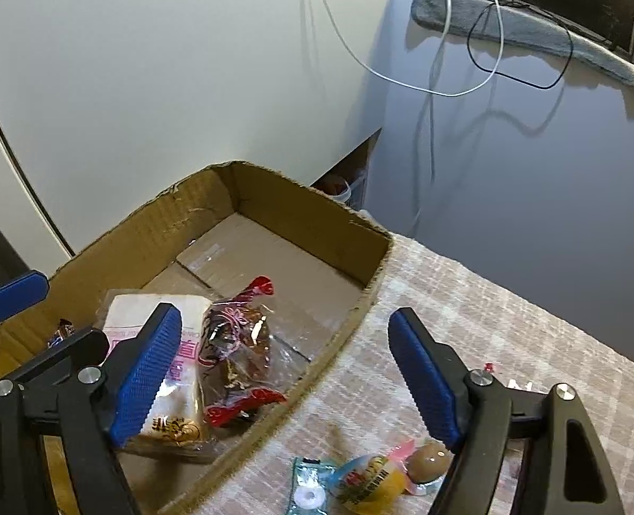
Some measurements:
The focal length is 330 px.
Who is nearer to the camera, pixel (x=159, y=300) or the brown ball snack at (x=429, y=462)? That's the brown ball snack at (x=429, y=462).
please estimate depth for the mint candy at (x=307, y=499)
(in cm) It's 15.6 centimetres away.
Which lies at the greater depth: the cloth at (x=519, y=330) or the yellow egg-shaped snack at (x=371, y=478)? It's the cloth.
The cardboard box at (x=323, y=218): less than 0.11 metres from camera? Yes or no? no
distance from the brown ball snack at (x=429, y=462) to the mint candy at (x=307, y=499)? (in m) 0.074 metres or so.
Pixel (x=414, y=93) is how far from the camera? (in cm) Estimated at 58.0 centimetres.
